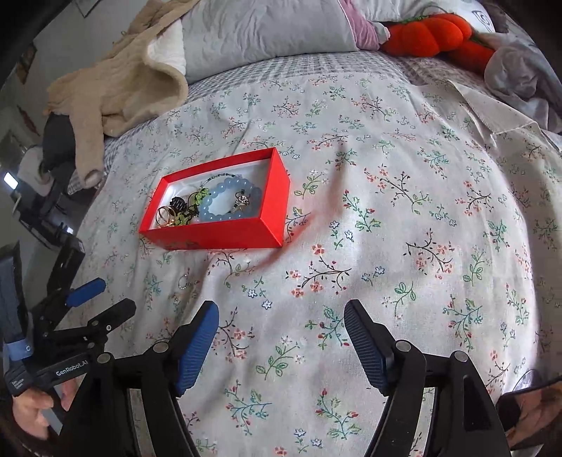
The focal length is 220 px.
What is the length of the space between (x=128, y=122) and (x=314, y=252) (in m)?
0.868

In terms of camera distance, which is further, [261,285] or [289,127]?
[289,127]

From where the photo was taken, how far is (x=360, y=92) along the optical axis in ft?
1.006

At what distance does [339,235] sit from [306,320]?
8.5 cm

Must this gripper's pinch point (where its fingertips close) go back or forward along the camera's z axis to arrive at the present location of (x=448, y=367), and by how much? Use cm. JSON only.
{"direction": "back", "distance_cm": 7.2}

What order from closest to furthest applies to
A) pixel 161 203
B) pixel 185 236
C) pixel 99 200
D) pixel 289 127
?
pixel 185 236
pixel 161 203
pixel 289 127
pixel 99 200

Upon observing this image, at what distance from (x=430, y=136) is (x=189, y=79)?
0.799 meters

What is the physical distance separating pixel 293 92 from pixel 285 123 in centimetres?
8.0

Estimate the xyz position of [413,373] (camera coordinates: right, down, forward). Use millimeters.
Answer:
(46, 44, 56)

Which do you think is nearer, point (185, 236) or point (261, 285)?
point (261, 285)

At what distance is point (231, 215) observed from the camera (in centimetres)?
20.9

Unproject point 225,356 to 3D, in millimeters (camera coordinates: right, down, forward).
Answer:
(-55, 106, 186)

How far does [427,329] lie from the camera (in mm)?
150

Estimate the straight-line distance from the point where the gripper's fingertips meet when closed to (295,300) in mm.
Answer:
72

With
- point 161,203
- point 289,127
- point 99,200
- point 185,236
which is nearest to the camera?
point 185,236

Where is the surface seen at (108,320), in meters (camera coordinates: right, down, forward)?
(-0.148, 0.062, 0.132)

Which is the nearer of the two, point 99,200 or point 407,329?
point 407,329

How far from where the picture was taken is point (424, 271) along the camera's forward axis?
0.560 ft

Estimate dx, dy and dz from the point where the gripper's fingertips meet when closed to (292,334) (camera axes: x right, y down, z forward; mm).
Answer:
(8, 41, 54)

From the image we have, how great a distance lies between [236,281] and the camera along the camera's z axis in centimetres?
21.0

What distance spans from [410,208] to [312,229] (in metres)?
0.114

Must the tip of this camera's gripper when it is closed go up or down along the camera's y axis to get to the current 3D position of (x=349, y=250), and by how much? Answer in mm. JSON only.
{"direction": "up", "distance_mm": 34}

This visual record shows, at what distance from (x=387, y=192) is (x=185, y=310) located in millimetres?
262

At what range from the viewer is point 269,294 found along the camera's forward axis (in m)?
0.204

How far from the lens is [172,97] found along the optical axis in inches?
17.27

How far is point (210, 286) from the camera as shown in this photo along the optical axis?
215mm

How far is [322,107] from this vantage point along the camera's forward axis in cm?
33.2
